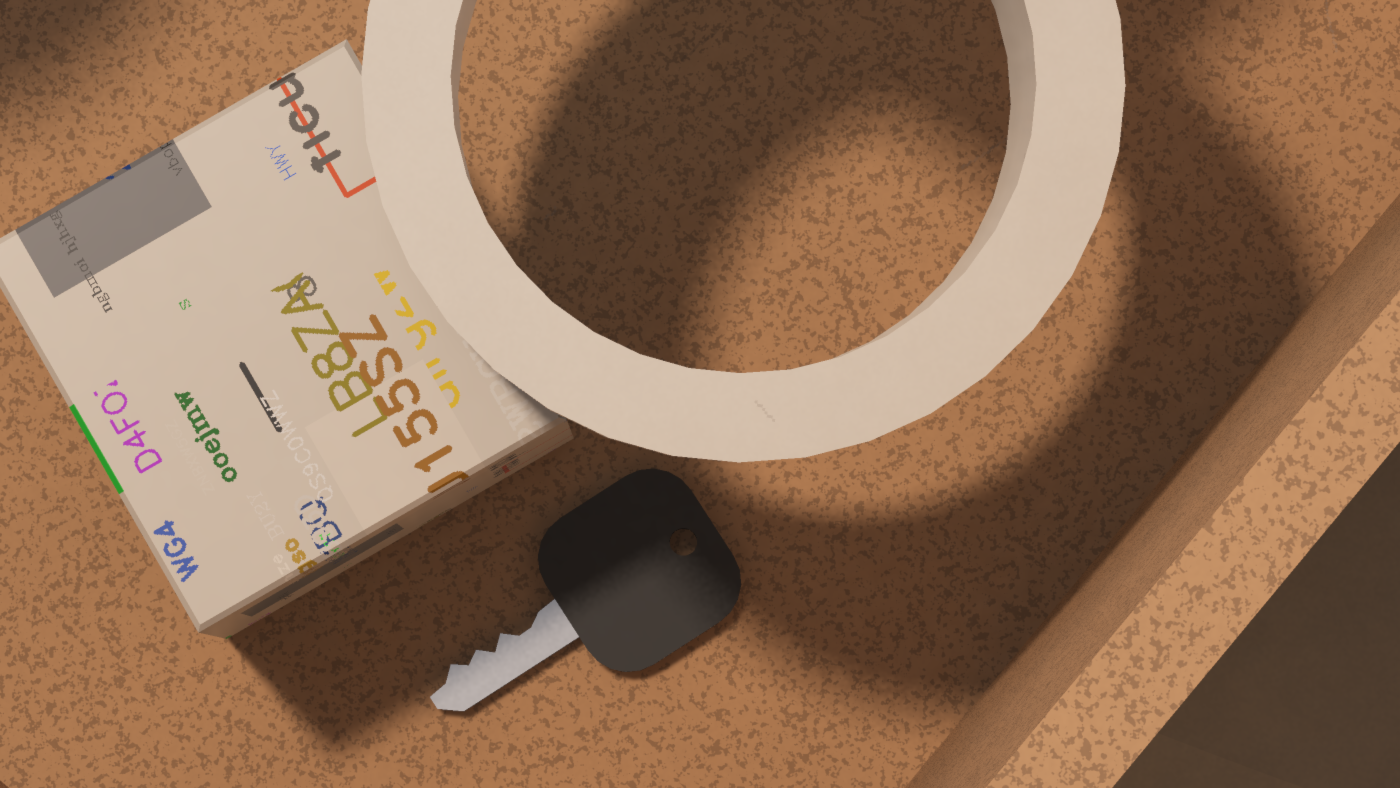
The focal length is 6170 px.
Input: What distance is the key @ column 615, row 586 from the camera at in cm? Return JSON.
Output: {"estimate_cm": 89.6}
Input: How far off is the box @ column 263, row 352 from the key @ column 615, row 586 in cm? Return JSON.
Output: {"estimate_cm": 7.6}
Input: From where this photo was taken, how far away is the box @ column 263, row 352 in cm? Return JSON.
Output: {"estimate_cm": 84.8}
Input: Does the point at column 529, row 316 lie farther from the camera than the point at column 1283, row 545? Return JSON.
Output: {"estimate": true}
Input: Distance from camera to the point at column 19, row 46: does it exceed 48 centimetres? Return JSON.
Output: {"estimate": true}
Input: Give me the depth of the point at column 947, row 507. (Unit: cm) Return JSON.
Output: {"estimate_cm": 90.0}
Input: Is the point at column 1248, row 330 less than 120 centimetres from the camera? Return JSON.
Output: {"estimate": true}
